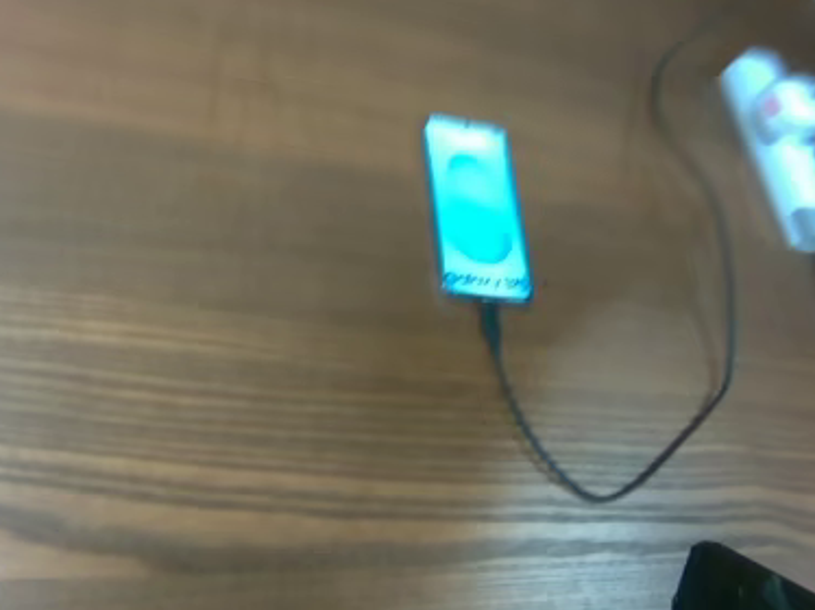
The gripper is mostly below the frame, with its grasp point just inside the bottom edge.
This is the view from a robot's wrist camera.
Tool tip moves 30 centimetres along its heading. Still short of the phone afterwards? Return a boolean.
true
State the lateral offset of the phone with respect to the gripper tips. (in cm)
right by 10.0
